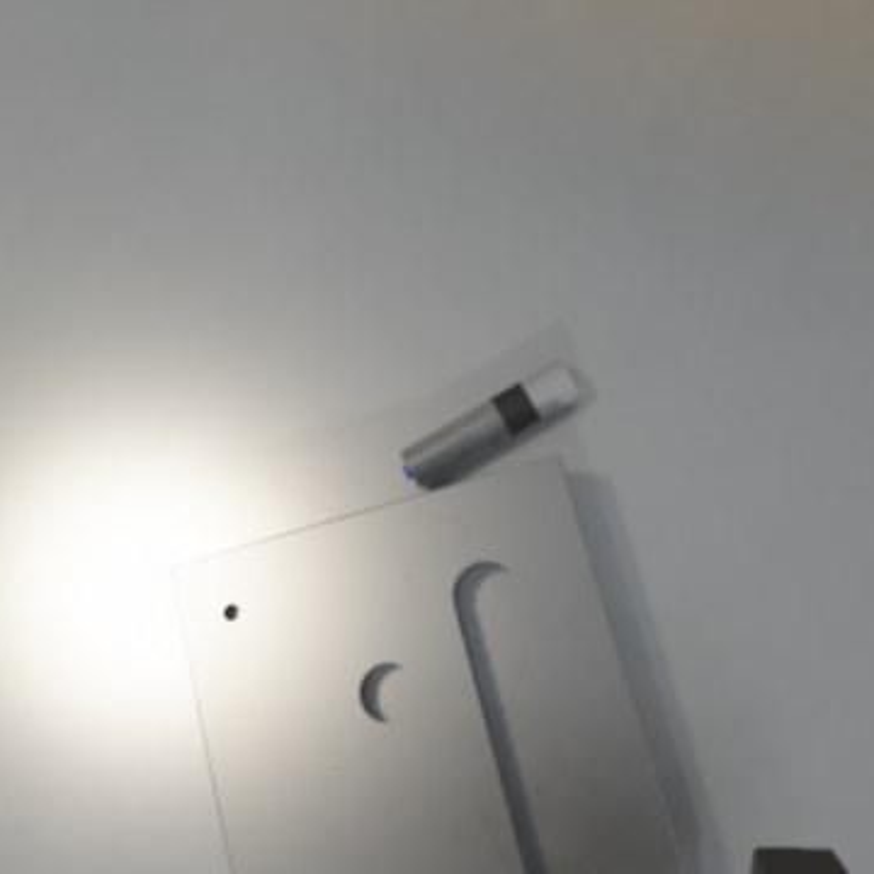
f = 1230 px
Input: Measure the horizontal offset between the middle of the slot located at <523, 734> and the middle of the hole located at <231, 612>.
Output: 7.1 cm
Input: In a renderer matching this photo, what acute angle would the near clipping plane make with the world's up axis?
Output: 74 deg
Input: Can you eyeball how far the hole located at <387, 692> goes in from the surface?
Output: 0.6 cm
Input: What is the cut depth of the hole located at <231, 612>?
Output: 0.5 cm
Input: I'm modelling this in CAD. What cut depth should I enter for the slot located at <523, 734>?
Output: 0.8 cm
